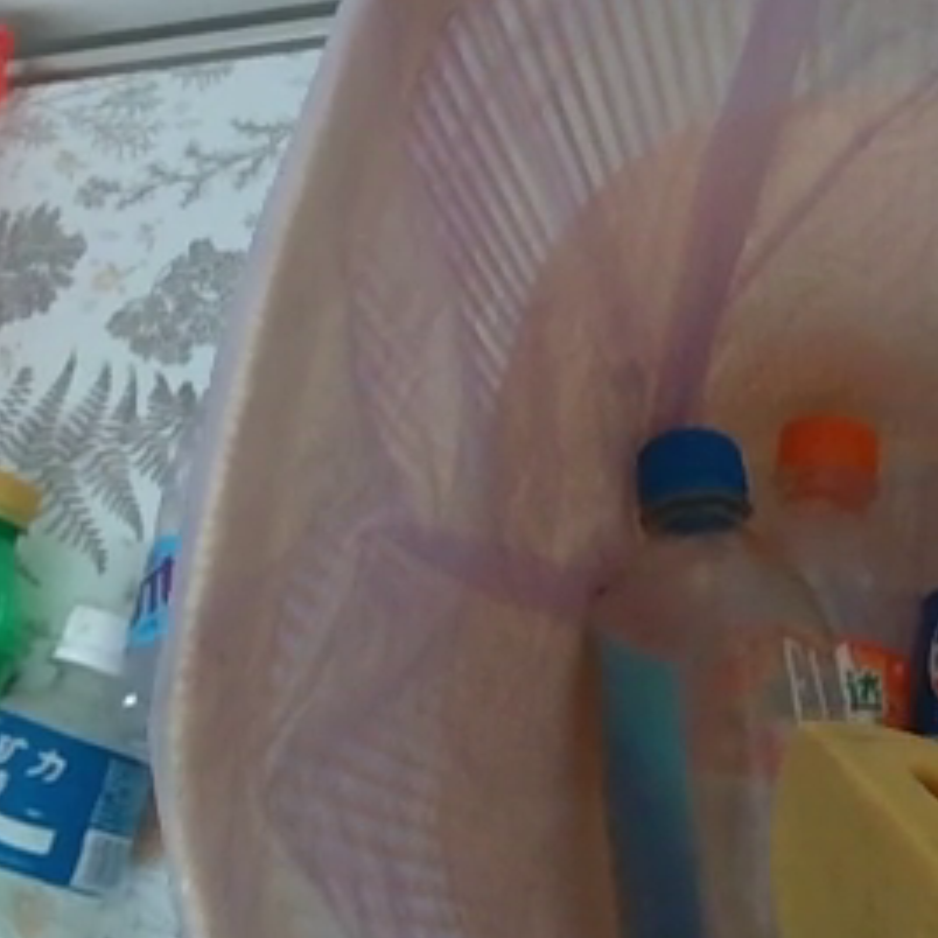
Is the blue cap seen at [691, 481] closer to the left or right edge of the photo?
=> right
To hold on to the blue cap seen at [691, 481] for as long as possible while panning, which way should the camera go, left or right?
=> right
